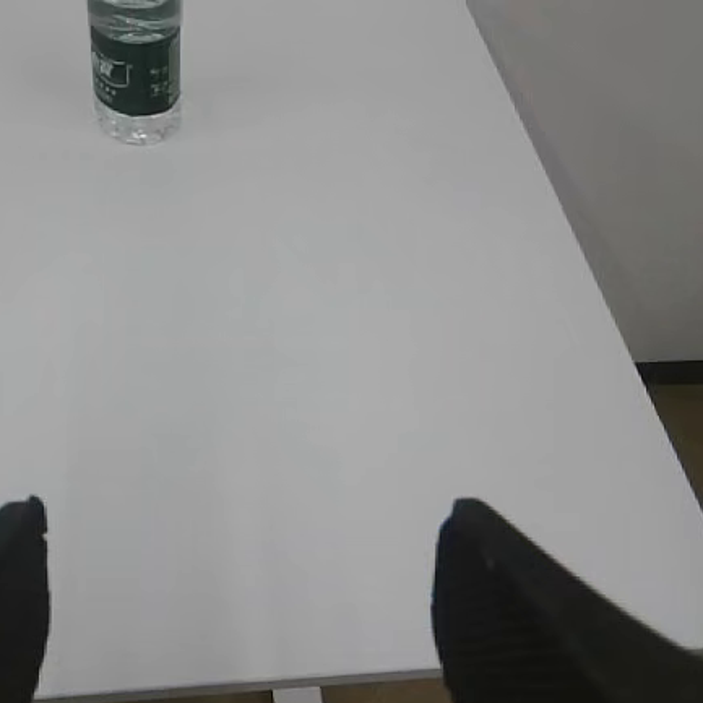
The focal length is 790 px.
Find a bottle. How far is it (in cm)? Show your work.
Location: (135, 33)
Edge pixels: (94, 72), (179, 72)
Apparent span = 179 − 94 = 85 px
True span ≈ 5.5 cm
Depth = focal length × true span / apparent span = 790 × 5.5 / 85 = 51.1 cm
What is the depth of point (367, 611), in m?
0.377
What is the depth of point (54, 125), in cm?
56.0
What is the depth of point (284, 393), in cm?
44.5
